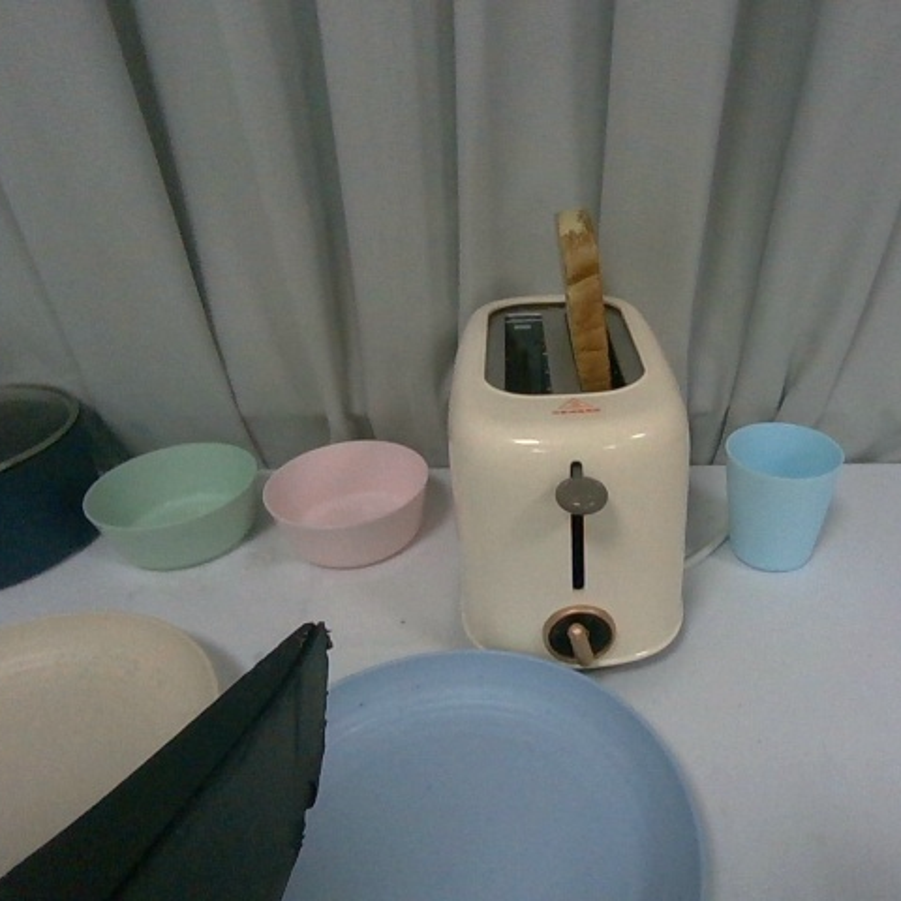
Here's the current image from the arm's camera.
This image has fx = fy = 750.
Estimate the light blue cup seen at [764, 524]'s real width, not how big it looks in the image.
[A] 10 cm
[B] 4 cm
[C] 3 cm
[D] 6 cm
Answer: [D] 6 cm
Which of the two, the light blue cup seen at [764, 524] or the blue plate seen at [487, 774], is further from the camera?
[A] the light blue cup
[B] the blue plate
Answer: [A] the light blue cup
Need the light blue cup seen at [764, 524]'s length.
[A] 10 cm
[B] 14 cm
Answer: [A] 10 cm
